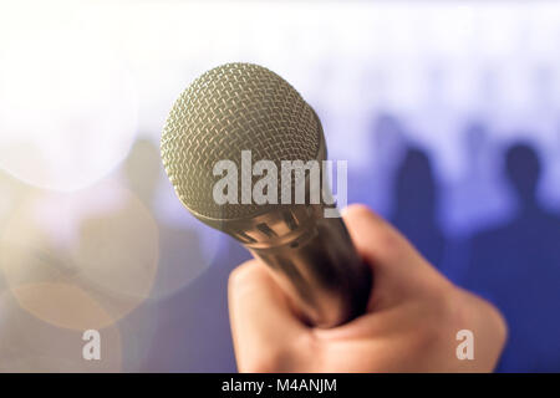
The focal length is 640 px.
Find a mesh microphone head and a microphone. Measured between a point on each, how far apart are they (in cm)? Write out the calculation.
Mesh microphone head: at (233, 131), depth ~ 20.2 cm
Microphone: at (270, 224), depth ~ 21.5 cm
Gap in the image plane ~ 3.2 cm
Depth gap = 21.5 - 20.2 = 1.3 cm
Total distance = sqrt(gap in the image plane**2 + depth gap**2) = sqrt(3.2**2 + 1.3**2) = 3.5 cm
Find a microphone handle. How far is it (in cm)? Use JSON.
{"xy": [320, 269], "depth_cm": 24.1}
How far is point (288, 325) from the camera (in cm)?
27.8
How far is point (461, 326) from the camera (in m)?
0.27
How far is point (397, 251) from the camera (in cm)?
28.6
